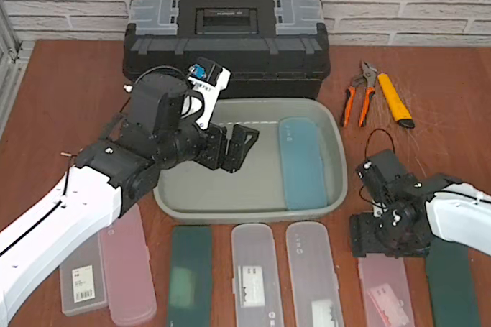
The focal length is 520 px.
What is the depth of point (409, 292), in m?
0.859
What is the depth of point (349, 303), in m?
0.863
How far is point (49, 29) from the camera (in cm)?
124.0
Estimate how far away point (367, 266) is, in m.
0.891
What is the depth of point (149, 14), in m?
1.044
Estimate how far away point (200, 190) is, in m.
0.985
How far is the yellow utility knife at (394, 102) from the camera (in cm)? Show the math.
Actual span ~ 14.0 cm
Edges: (378, 75), (410, 128)
Apparent span = sqrt((410 - 378)**2 + (128 - 75)**2) = 62 px
Depth = focal length * actual span / apparent span = 520 * 14.0 / 62 = 117.4 cm
